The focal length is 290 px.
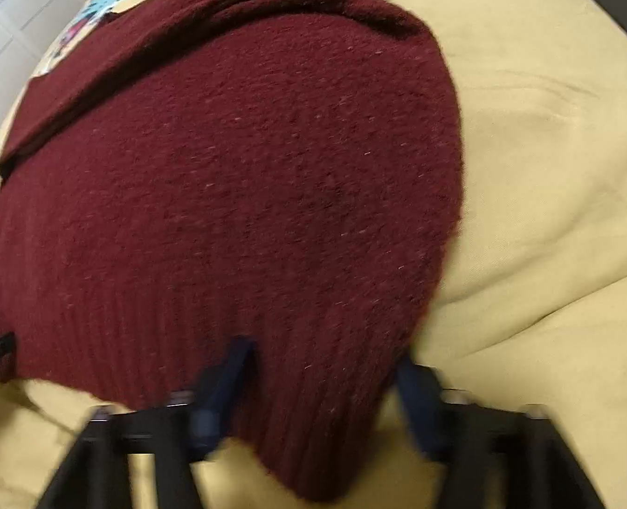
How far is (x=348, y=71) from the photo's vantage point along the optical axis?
0.12m

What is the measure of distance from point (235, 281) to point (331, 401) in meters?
0.06

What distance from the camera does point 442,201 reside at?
9.7 cm

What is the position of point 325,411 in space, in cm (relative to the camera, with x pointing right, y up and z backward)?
(0.4, -5.6, -9.2)

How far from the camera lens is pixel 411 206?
0.321 ft

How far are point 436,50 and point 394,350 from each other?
0.15 m

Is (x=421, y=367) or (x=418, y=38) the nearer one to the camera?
(x=421, y=367)

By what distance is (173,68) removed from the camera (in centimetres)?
14.5

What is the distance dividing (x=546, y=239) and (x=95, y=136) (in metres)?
0.27

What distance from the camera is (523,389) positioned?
0.08 meters

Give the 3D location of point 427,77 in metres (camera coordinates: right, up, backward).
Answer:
(0.052, 0.084, -0.109)

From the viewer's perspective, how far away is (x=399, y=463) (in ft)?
0.29

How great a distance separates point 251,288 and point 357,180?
0.06 m

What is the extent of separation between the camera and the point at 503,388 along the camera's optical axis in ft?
0.27

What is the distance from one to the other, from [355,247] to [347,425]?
0.07m

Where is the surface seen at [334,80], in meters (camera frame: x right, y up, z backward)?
(0.009, 0.080, -0.115)

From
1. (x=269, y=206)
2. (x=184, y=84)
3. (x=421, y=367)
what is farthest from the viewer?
(x=184, y=84)

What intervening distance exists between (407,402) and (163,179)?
0.14 meters

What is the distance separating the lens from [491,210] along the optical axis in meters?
0.10

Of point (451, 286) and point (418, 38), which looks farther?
point (418, 38)

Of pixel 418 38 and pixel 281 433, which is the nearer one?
pixel 281 433

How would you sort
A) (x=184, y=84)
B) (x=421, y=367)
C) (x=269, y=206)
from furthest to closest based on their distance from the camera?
(x=184, y=84)
(x=269, y=206)
(x=421, y=367)

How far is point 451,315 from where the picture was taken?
95mm
